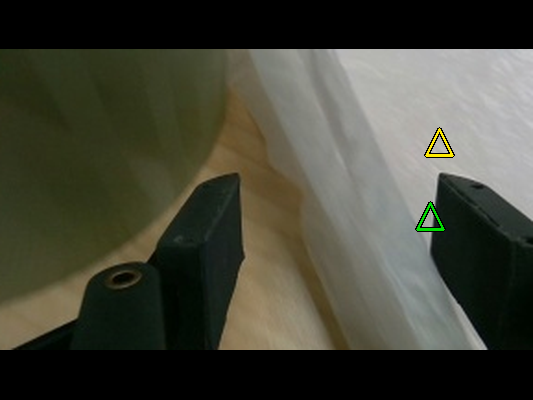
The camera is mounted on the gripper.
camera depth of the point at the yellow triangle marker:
15 cm
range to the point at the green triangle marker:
12 cm
